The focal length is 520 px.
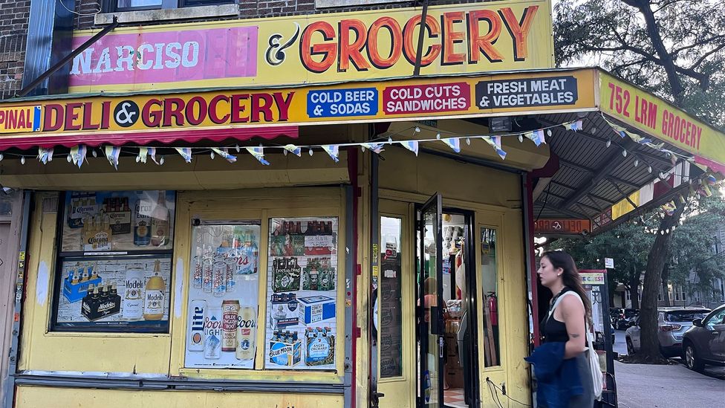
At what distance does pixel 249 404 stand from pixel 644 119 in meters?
4.86

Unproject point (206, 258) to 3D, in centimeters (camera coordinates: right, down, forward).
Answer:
(-183, 64, 604)

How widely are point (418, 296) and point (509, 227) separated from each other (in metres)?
1.75

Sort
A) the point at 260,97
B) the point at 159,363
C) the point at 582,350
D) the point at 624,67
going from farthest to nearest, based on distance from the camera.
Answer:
the point at 624,67, the point at 159,363, the point at 260,97, the point at 582,350

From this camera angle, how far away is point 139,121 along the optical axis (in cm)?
477

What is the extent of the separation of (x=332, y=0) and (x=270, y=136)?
2.62 m

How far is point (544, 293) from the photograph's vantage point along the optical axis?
7.64 metres

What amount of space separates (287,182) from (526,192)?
11.1 ft

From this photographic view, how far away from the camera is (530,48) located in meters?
5.99

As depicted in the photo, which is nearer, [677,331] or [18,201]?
[18,201]

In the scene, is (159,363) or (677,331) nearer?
(159,363)

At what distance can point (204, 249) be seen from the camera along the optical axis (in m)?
6.06

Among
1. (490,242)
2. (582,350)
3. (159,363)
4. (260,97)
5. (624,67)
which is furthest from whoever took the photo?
(624,67)

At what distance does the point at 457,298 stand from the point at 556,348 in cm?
484

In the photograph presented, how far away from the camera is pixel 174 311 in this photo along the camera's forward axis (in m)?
5.93

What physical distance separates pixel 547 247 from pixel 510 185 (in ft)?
44.2

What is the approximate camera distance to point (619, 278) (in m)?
36.0

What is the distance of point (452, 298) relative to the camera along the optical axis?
8164 mm

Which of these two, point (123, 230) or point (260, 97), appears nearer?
point (260, 97)

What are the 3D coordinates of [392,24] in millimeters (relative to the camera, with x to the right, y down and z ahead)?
(360, -2151, 6180)

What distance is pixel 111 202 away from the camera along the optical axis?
6332mm

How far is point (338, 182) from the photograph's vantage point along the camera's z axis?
5684mm

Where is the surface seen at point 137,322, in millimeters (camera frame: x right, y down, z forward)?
(-2647, 1387, 6062)
